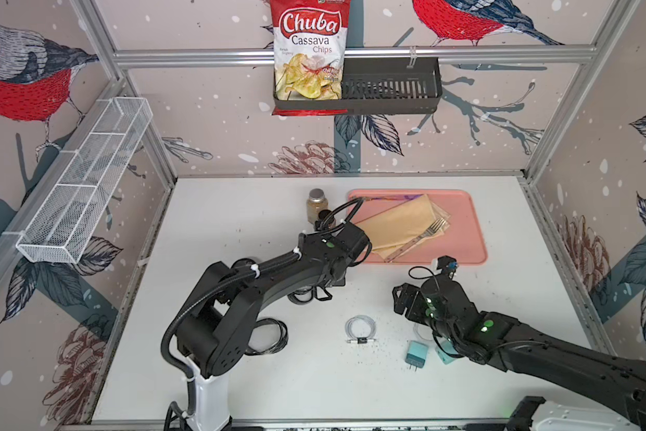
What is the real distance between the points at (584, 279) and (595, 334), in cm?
16.1
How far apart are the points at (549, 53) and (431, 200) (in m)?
0.48
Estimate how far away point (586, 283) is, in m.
1.01
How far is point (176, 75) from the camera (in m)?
1.01
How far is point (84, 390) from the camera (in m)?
0.84
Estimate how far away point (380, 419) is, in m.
0.79
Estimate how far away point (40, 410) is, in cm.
74.4
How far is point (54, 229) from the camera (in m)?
0.71
